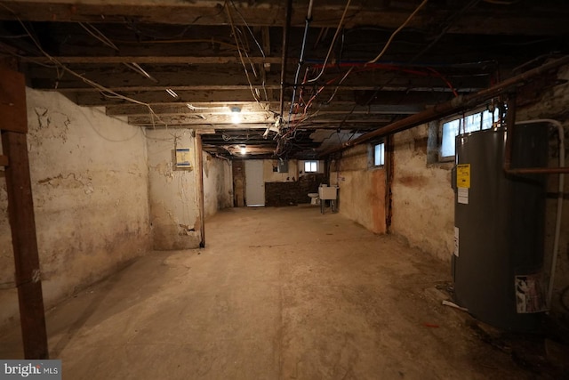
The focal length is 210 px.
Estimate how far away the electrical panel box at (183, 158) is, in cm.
340.4
